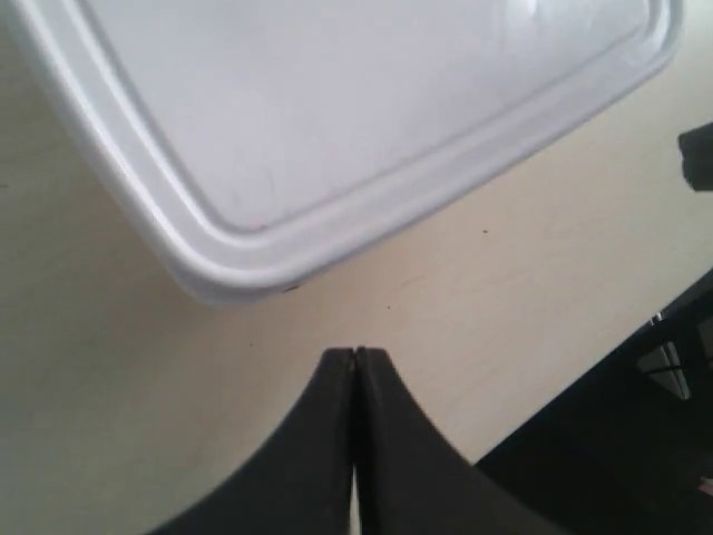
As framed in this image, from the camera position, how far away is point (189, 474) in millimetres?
194

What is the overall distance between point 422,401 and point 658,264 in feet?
0.443

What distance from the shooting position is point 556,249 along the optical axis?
0.243 metres

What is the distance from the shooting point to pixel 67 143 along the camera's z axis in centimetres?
17.6

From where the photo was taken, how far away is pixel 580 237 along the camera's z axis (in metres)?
0.248

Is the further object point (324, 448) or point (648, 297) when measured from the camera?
point (648, 297)

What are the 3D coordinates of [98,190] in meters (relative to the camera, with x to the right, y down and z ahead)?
(-0.083, -0.017, 0.180)

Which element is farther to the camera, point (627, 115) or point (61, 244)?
point (627, 115)

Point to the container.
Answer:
(333,101)

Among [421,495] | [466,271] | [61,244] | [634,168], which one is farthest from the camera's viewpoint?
[634,168]

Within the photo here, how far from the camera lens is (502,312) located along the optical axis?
0.773 ft

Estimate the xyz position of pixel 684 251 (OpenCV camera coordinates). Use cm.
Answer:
(16.0, 0.4, 26.9)

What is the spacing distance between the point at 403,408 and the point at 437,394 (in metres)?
0.143

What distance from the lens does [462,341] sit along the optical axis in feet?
0.753

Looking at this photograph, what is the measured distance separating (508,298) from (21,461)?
0.617ft

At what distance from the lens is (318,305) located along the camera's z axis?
0.680 feet

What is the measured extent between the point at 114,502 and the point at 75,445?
2.4 centimetres

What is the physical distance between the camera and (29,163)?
6.81 inches
